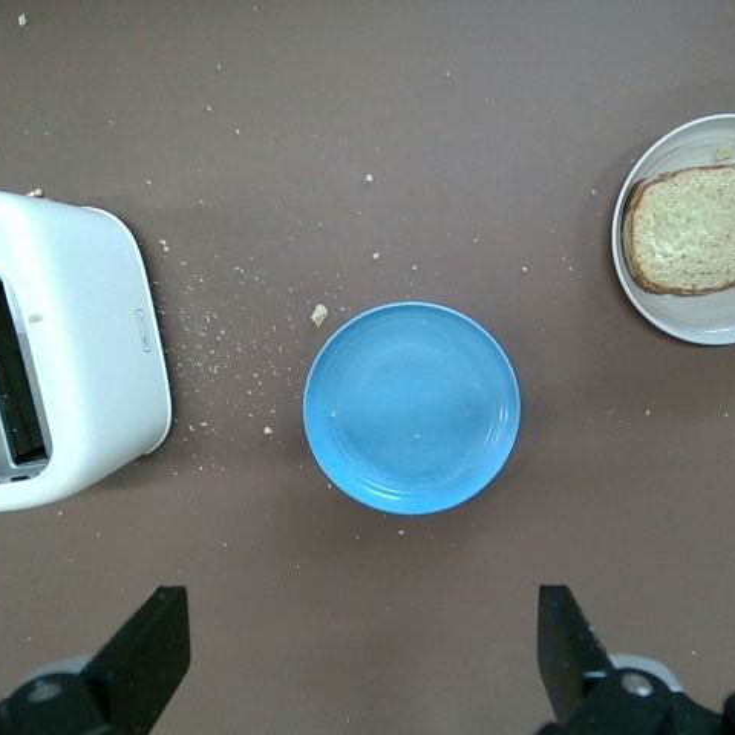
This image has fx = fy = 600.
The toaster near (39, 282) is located 13.7 inches from the end effector's fingertips.
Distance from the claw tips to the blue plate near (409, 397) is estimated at 15.6 inches.
